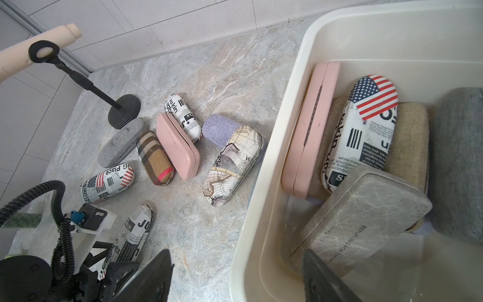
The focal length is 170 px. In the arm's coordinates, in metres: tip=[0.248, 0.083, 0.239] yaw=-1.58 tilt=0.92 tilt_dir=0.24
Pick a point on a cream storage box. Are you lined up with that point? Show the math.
Cream storage box: pixel (300, 65)
Going straight down, the gripper lands at: (257, 251)
Error right in the picture ≈ 0.060 m
Error up in the picture ≈ 0.175 m
Picture right, in the arm's axes = (cos(yaw), sin(yaw)) = (cos(-1.58), sin(-1.58)) = (-0.009, -1.000)
Picture up, in the arm's axes = (-sin(yaw), cos(yaw)) = (1.000, -0.009)
Move = error right · picture right + error up · picture up = 0.060 · (-0.009, -1.000) + 0.175 · (1.000, -0.009) = (0.174, -0.062) m
New position = tip + move = (0.248, 0.083) + (0.174, -0.062) = (0.422, 0.021) m
Length of the move = √(0.174² + (-0.062)²) = 0.185 m
Lined up (within 0.02 m)? 0.185 ≥ 0.02, so no
